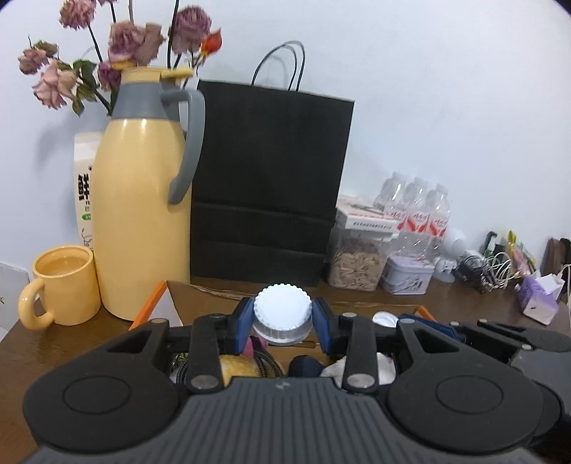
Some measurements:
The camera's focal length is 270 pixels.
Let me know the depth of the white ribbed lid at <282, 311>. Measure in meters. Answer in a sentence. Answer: The white ribbed lid at <282, 311> is at a depth of 0.136 meters.
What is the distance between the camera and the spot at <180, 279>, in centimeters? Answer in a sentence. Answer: Seen from the camera, the spot at <180, 279> lies at a depth of 32.7 centimeters.
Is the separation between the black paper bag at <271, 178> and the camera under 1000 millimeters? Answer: yes
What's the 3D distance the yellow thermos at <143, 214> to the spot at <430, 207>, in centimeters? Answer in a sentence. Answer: The segment joining the yellow thermos at <143, 214> and the spot at <430, 207> has a length of 57.2 centimeters.
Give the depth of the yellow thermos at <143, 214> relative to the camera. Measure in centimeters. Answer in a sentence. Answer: From the lens, the yellow thermos at <143, 214> is about 26.5 centimeters away.
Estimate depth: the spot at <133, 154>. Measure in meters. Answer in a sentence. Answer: From where the picture was taken, the spot at <133, 154> is about 0.244 meters away.
